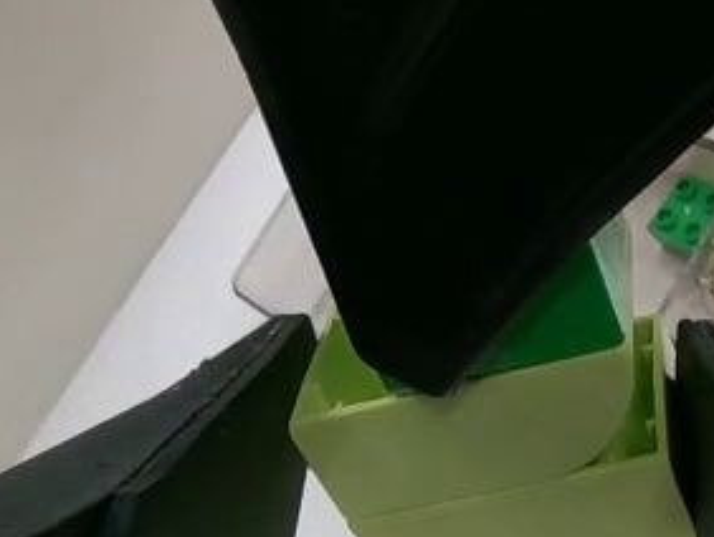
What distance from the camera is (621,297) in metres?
0.118

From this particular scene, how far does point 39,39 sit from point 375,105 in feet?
1.636

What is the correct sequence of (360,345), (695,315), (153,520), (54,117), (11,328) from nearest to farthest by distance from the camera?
1. (153,520)
2. (360,345)
3. (695,315)
4. (54,117)
5. (11,328)

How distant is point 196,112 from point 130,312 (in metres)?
0.132

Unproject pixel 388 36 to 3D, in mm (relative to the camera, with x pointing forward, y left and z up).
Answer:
(91, -3, 21)

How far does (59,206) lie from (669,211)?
355mm

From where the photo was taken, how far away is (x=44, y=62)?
0.561 m

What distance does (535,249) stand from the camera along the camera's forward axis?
0.100 metres

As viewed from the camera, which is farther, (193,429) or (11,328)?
(11,328)

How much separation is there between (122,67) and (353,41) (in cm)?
52.2

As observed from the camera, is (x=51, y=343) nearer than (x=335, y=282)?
No

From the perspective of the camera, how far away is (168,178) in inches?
25.21

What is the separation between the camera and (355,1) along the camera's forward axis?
0.090 m

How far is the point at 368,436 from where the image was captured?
0.132 metres

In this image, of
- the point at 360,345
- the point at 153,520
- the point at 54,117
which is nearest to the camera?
the point at 153,520

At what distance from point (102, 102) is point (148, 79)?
0.030m

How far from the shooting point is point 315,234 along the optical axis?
0.351ft

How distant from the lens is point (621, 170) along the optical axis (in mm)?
90

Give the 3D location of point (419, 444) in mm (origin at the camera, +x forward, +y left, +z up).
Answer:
(130, -8, -23)

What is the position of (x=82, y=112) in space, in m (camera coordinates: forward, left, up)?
(0.587, 0.151, 0.088)

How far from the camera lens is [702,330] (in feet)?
0.427

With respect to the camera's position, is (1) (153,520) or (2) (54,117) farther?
(2) (54,117)

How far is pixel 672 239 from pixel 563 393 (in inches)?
12.61
